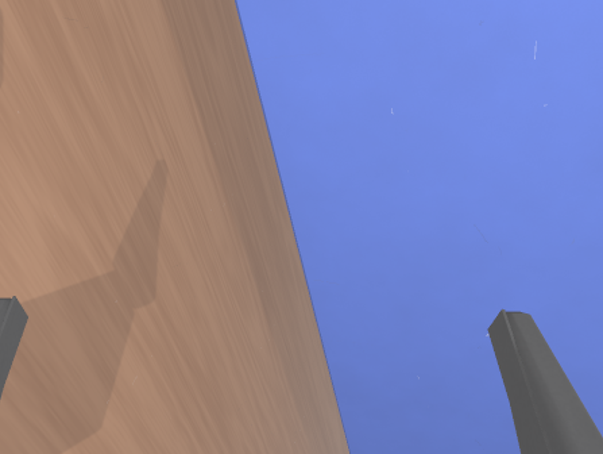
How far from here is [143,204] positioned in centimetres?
35.7

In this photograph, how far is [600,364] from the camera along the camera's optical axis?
0.375 meters

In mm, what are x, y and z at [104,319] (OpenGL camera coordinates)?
(-122, -57, -315)

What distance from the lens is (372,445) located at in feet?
1.666

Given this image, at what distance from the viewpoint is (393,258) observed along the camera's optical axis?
35.1cm

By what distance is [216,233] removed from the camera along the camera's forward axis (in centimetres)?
47.3

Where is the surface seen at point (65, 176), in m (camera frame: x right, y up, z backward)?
(-0.133, 0.028, -0.281)

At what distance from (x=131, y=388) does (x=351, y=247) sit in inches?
6.84

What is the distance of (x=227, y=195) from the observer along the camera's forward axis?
0.498 m

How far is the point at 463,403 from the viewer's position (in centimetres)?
43.6

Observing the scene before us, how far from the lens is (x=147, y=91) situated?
36.3 centimetres

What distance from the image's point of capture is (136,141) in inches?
13.76

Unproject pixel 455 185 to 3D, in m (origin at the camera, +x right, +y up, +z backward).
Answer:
(0.087, 0.024, -0.306)
